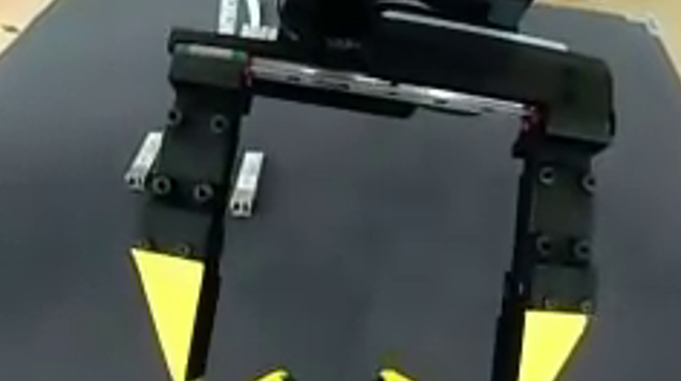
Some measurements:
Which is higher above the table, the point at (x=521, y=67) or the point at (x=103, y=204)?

The point at (x=521, y=67)

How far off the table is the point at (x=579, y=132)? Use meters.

0.196 m

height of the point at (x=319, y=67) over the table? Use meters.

0.204 m

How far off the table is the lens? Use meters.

0.303 m

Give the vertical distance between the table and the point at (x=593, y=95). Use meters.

0.203 m

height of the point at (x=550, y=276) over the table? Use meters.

0.172 m

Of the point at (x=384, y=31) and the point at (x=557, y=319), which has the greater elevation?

The point at (x=384, y=31)

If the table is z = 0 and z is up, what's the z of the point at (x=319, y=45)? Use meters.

0.209 m

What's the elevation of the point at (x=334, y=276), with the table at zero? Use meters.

0.000 m

